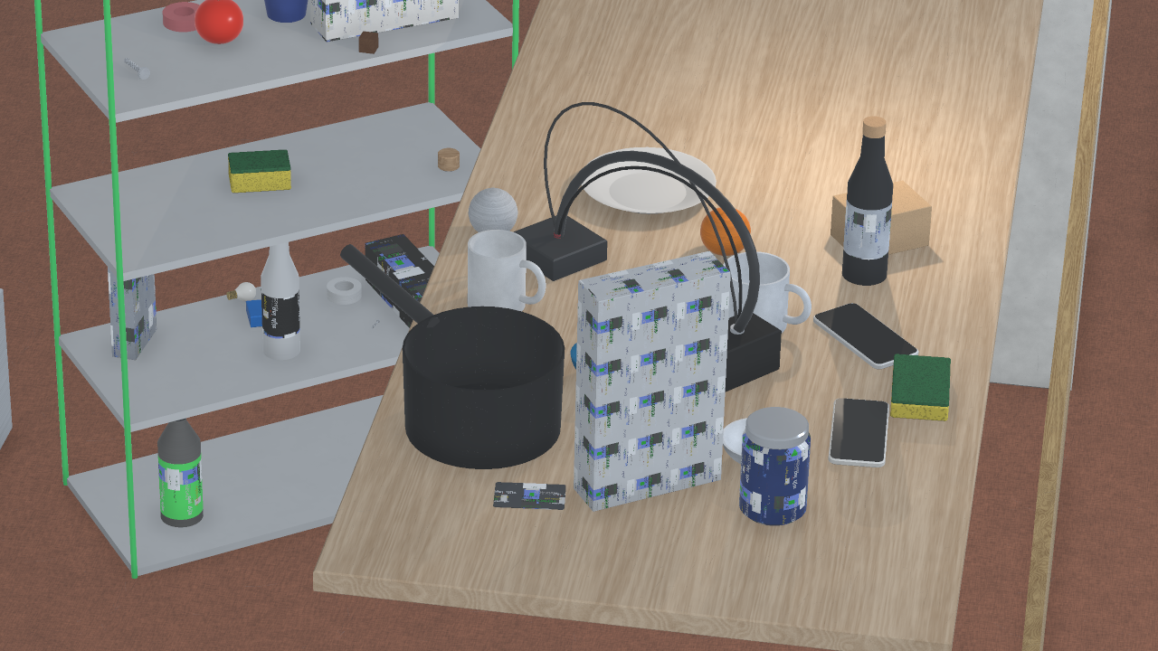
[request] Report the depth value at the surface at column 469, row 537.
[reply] around 4.56 m
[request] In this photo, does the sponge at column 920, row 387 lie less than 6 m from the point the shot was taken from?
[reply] yes
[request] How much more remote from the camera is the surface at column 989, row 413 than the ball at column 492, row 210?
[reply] around 1.42 m
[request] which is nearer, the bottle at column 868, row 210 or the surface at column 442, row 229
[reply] the bottle at column 868, row 210
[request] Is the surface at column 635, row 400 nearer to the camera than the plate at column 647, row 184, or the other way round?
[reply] the surface at column 635, row 400
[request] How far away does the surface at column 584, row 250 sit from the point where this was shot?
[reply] around 5.09 m
